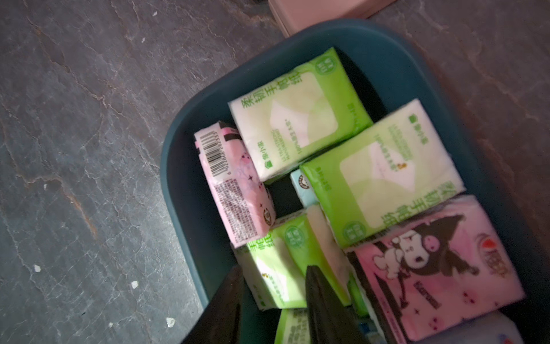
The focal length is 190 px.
Looking at the tilted green packet at (x=273, y=268) and the point at (x=62, y=20), the one further back is the point at (x=62, y=20).
The camera depth at the dark teal storage box at (x=179, y=134) is 4.8 inches.
The camera depth at the point at (x=263, y=256) is 5.0 inches.
Between the point at (x=78, y=313) and the point at (x=413, y=166), the one that lies farther from the camera is the point at (x=78, y=313).
Relative to the camera, the point at (x=286, y=113) sits at a depth of 4.6 inches.
In camera coordinates, the point at (x=376, y=87) has a depth of 5.1 inches.
Seen from the camera, the point at (x=356, y=253) lies at a depth of 4.2 inches.
